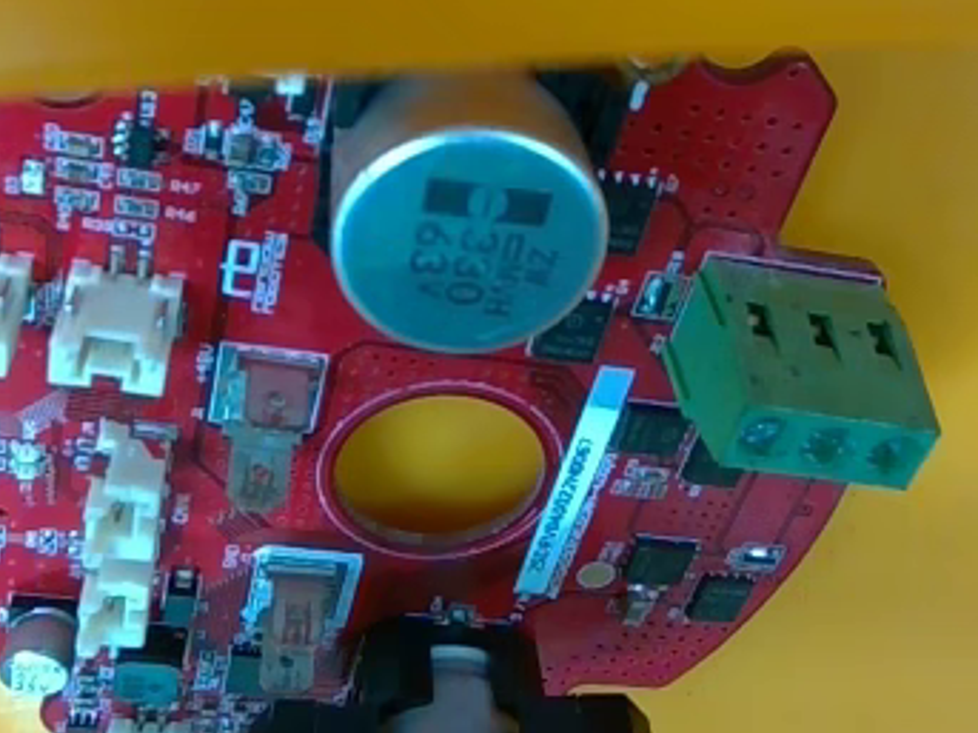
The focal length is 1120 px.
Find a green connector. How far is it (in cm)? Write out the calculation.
Pixel: (762, 369)
Edge pixels: (787, 473), (820, 277)
Size in the image = √((820 - 787)² + (473 - 277)²) = 199 px
Physical size ≈ 1.7 cm
Depth = focal length · physical size / size in the image = 1120 · 1.7 / 199 = 9.6 cm
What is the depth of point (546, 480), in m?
0.104
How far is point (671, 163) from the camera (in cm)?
9.0
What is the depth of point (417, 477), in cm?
10.3
